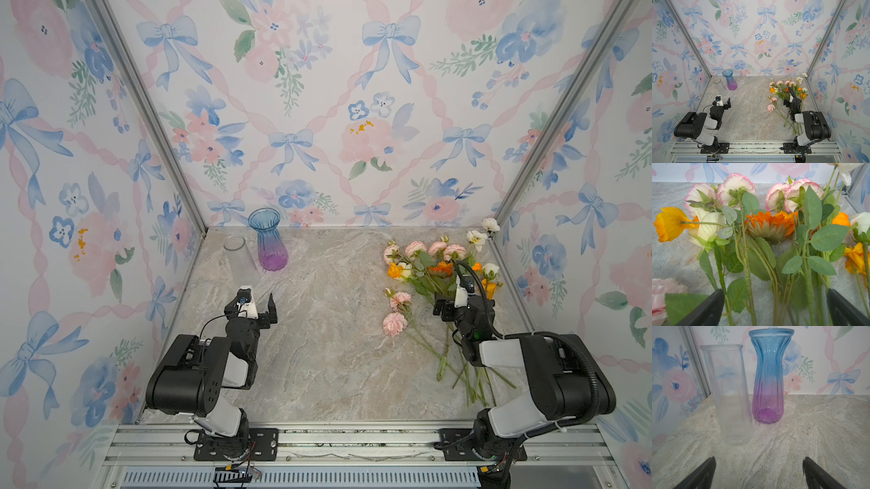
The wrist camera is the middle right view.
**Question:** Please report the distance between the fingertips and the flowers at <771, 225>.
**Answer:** 94 mm

